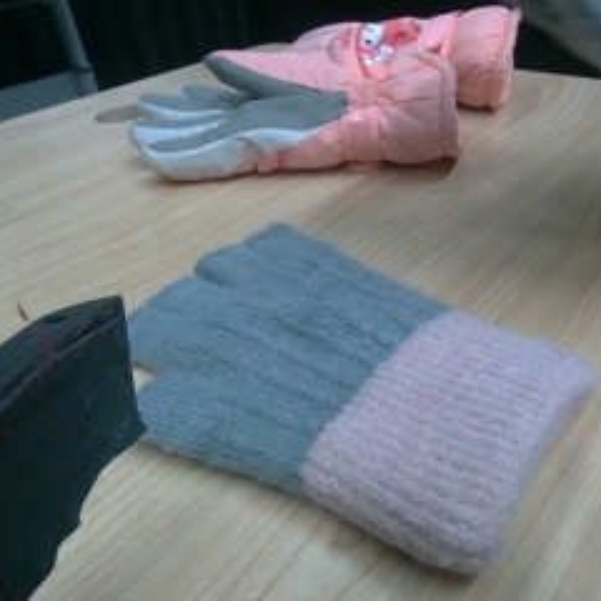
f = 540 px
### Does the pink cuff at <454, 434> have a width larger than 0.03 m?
yes

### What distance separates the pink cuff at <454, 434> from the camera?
Its depth is about 139 mm.

